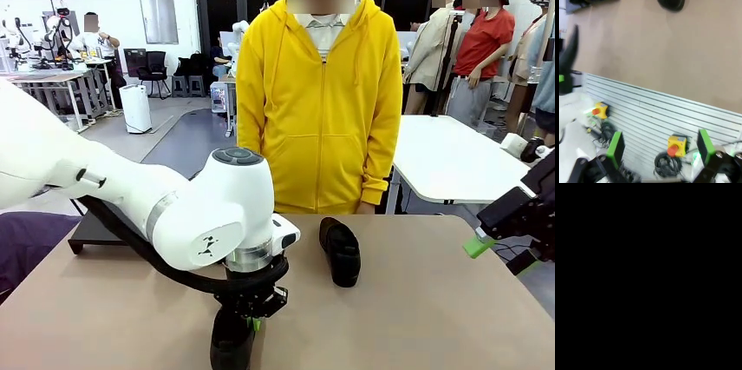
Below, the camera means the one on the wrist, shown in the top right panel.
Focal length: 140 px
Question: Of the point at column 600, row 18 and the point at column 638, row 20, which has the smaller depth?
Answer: Going with the point at column 638, row 20.

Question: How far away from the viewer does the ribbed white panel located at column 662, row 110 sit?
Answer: It's 62.0 cm away.

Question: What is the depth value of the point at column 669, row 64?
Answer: 42.0 cm, roughly.

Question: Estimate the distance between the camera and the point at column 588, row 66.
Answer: Depth: 64.9 cm.

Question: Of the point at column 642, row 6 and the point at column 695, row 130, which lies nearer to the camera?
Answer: The point at column 642, row 6 is closest.

